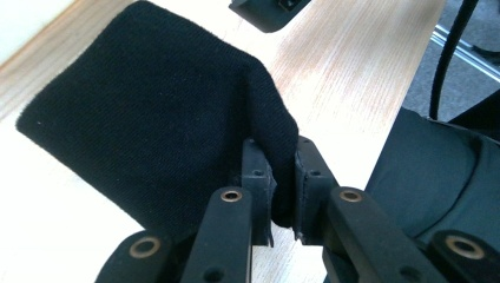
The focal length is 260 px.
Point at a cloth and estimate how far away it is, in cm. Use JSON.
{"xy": [136, 150], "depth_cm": 7.6}
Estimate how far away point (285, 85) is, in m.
0.160
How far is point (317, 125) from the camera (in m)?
0.156
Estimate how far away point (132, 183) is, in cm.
7.9
